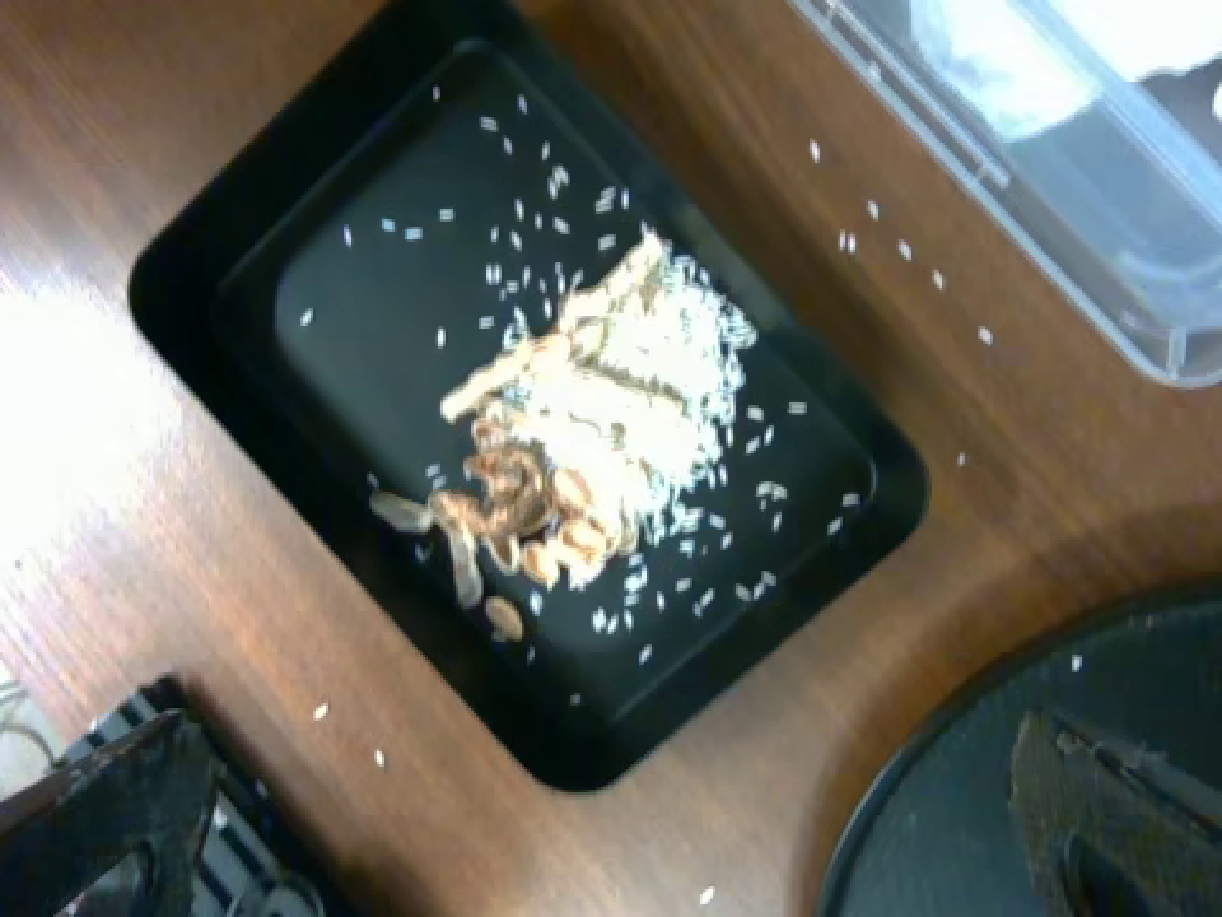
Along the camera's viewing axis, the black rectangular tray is 34.4 centimeters out.
